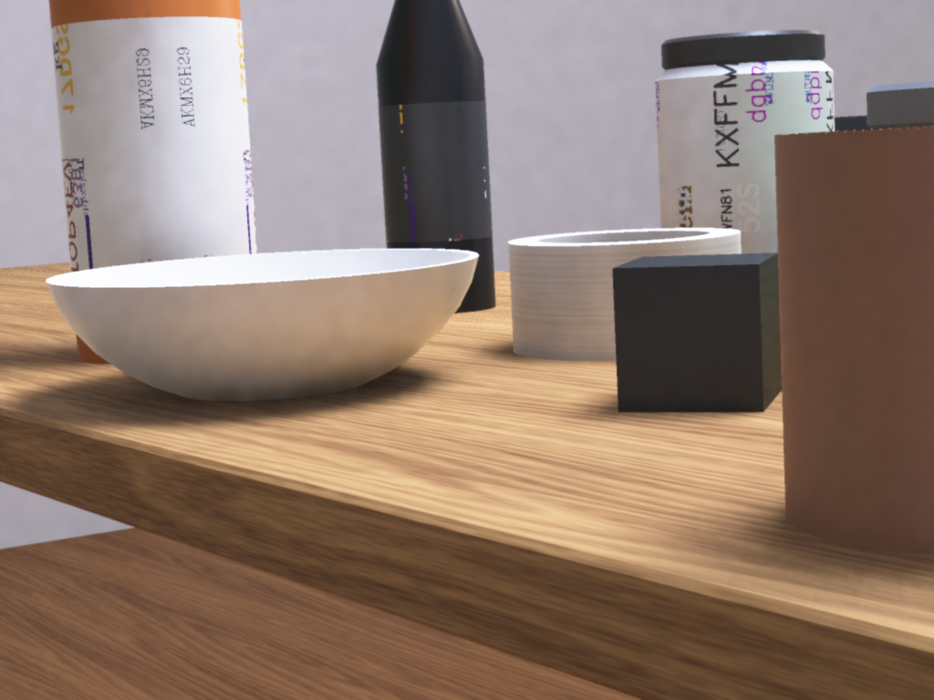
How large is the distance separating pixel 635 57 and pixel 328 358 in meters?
3.925

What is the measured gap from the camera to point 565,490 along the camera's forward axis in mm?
437

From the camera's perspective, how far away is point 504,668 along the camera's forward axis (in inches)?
105.42

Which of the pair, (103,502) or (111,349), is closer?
(103,502)

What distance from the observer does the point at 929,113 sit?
1.757ft

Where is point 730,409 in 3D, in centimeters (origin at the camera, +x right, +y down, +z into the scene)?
(8.6, 2.0, 54.6)

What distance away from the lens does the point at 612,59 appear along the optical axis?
4.384m

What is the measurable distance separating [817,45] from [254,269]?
30.2cm

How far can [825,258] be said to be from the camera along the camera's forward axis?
0.361 meters

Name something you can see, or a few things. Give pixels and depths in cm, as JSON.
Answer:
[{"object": "cube", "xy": [698, 333], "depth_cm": 54.6}]

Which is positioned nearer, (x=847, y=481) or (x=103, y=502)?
(x=847, y=481)

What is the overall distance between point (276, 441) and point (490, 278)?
1.333 ft

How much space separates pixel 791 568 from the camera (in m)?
0.349

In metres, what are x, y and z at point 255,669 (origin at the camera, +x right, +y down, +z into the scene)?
(-0.347, 0.526, 2.741)

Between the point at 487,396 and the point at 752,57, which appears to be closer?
the point at 487,396

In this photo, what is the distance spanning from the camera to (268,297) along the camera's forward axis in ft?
1.895

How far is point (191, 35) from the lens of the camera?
75.0cm

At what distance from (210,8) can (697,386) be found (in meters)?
0.329
